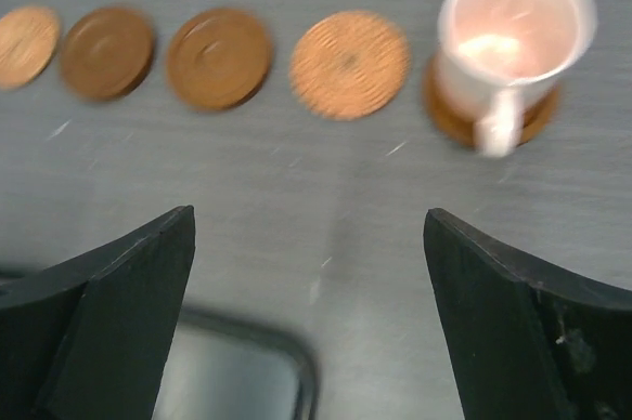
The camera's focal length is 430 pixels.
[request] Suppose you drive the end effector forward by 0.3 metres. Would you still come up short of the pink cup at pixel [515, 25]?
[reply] No.
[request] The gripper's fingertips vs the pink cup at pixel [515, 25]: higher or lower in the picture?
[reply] Lower.
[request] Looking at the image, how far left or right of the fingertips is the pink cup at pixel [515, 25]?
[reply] Right 14.8 centimetres.
